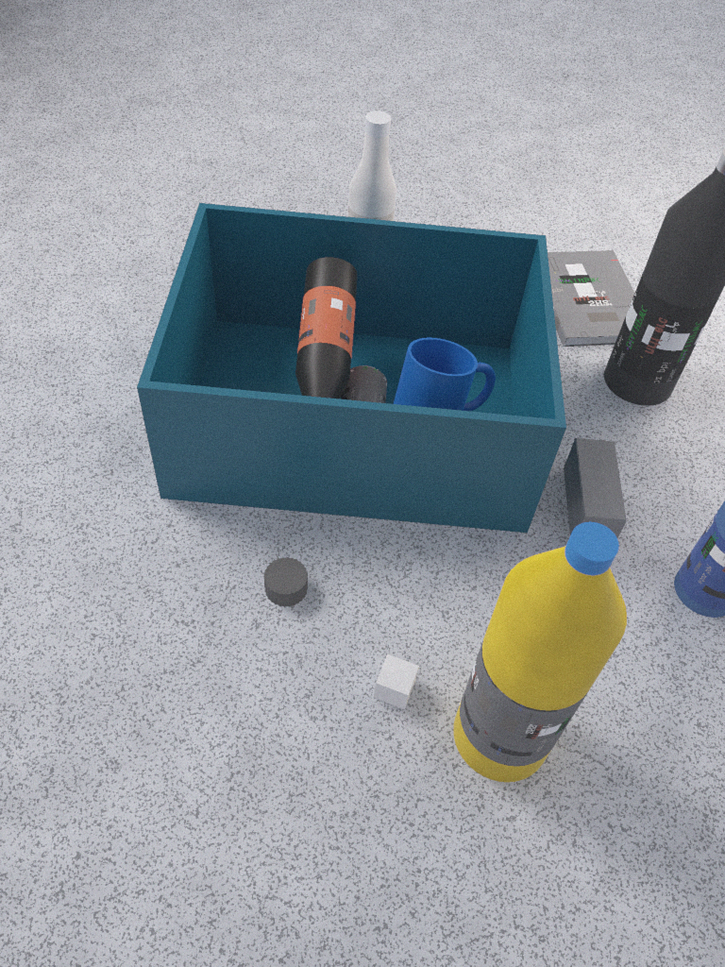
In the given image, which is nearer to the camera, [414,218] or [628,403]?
[628,403]

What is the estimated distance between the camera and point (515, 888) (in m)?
0.686

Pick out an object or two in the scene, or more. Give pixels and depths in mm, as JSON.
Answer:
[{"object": "block", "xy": [594, 485], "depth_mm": 885}, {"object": "bottle", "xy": [327, 328], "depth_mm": 912}]

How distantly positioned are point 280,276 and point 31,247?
1.288ft

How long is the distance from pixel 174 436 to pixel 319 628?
237 millimetres

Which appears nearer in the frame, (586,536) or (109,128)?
(586,536)

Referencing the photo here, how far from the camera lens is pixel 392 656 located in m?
0.774

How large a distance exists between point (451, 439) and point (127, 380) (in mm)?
436

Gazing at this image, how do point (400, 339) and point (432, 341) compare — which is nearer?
point (432, 341)

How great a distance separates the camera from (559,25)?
1710mm

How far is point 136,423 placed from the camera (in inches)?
38.36

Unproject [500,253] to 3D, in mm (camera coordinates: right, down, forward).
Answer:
(161, -268, 976)

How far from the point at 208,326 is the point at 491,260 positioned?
13.85 inches

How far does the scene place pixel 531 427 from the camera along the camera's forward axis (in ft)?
2.558

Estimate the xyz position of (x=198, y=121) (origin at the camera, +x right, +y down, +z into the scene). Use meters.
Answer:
(-0.273, -0.604, 1.397)

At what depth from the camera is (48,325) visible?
1.069 m

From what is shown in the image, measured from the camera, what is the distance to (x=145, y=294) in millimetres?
1117

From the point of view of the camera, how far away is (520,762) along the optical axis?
70.1 cm
